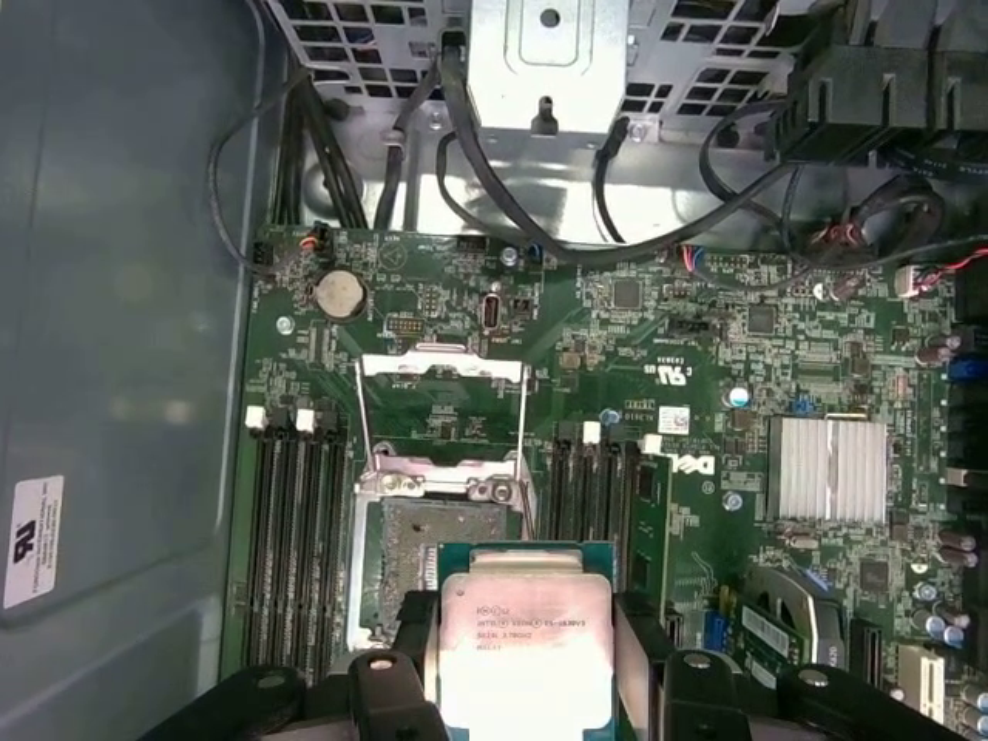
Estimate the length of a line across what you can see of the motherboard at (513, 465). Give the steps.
True span ≈ 29.9 cm
Edge pixels: (238, 447), (943, 495)
Span in pixels = √((943 - 238)² + (495 - 447)²) = 707 px
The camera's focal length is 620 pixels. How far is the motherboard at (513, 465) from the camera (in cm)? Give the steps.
Distance = focal length × true span / span in pixels = 620 × 29.9 / 707 = 26.2 cm
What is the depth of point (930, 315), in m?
0.261
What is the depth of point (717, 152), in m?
0.281
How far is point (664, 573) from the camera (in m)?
0.222
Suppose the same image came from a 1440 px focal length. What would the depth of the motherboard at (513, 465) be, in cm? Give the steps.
Distance = focal length × true span / span in pixels = 1440 × 29.9 / 707 = 60.9 cm
